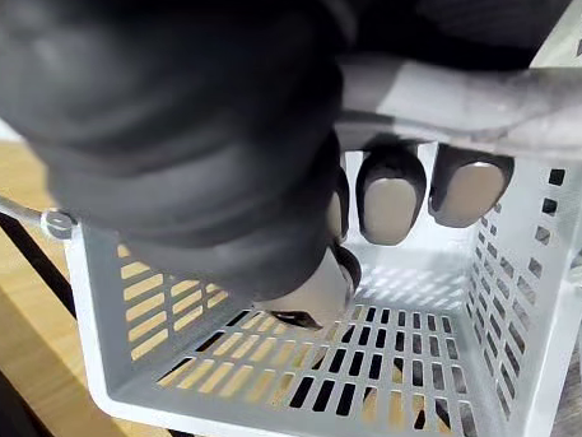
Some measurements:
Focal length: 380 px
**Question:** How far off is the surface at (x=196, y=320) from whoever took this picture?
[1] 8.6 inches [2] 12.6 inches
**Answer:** 2

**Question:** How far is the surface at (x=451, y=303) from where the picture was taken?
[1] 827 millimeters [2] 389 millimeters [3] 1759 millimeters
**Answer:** 2

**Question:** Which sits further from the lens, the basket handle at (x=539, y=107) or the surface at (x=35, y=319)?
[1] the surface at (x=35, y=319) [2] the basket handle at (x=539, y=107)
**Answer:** 1

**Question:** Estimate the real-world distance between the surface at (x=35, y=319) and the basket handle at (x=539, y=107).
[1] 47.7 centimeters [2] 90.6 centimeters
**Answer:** 1

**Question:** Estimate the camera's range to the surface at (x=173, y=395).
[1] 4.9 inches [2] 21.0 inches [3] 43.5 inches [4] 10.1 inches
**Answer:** 4

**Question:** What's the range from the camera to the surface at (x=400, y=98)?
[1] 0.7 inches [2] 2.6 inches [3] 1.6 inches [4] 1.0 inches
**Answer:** 2

